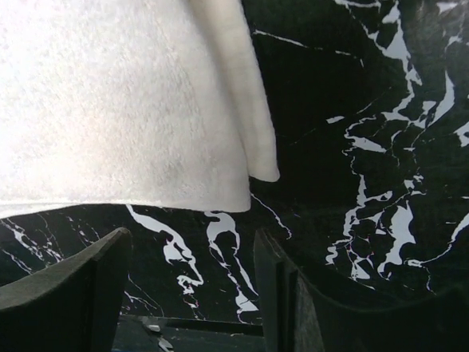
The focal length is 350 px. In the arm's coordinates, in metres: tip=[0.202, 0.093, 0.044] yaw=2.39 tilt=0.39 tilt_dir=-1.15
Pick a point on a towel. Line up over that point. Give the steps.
Towel: pixel (57, 104)
Going straight down, the gripper lands at: (210, 199)
Offset right in the image ≈ -0.076 m
Offset up in the image ≈ 0.036 m
Image right, in the arm's axes = (cos(yaw), sin(yaw)) = (cos(2.39), sin(2.39)) = (-0.731, 0.683)
Image up, in the arm's axes = (-sin(yaw), cos(yaw)) = (-0.683, -0.731)
Move = offset right × image right + offset up × image up = -0.076 × (-0.731, 0.683) + 0.036 × (-0.683, -0.731) = (0.031, -0.078) m
Goal = tip + move = (0.202, 0.093) + (0.031, -0.078) = (0.233, 0.015) m
Length of the move = √(0.031² + (-0.078)²) = 0.084 m
Already lined up (within 0.02 m)? 0.084 ≥ 0.02, so no
